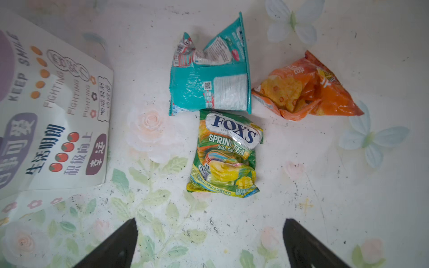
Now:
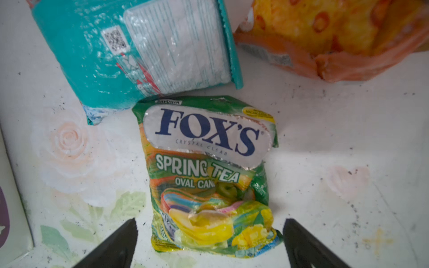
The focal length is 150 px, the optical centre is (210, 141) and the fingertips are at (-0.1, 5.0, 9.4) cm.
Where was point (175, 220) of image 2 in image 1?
[212, 167]
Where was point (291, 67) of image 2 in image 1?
[272, 109]
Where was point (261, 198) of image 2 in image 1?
[252, 166]
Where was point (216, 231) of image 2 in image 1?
[231, 173]
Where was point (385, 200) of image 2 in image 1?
[310, 182]
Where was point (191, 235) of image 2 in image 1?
[218, 175]
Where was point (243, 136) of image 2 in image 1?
[249, 134]
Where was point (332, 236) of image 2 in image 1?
[284, 199]
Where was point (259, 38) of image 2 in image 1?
[261, 96]
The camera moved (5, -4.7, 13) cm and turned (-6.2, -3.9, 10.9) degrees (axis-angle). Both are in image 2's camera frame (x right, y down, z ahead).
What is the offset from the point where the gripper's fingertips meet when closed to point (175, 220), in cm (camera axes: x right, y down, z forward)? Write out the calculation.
Match in image 1: (212, 167)
Lens distortion: small
Without the rotation = (212, 167) rotated by (6.2, 3.9, -10.9) degrees = (225, 149)
Parallax in y = 149 − 220 = -71 px
Pixels from centre = 149 − 141 = 8 px
Depth = (focal length × move down − pixels from centre × move ahead) / parallax = (150 × (-4.7) − 8 × 13) / (-71) = (-705 − 104) / (-71) = -809 / (-71) = 11.4 cm
Right of the camera ≈ -2.6 cm
Down from the camera ≈ 5.6 cm
Offset = (right, down, depth) − fingertips = (-2.6, 5.6, 11.4) − (-0.1, 5.0, 9.4) = (-2.5, 0.6, 2.0) cm
Would closing now pinch that exact spot? no
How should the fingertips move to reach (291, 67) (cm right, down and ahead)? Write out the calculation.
Match in image 1: (272, 109)
Lens distortion: small, but non-square pixels can throw off triangulation
Estimated depth ≈ 11.1 cm
Right of the camera ≈ 6.0 cm
Down from the camera ≈ -5.2 cm
Offset = (right, down, depth) − fingertips = (6.0, -5.2, 11.1) − (-0.1, 5.0, 9.4) = (6.1, -10.2, 1.7) cm
Would closing now pinch that exact spot? no
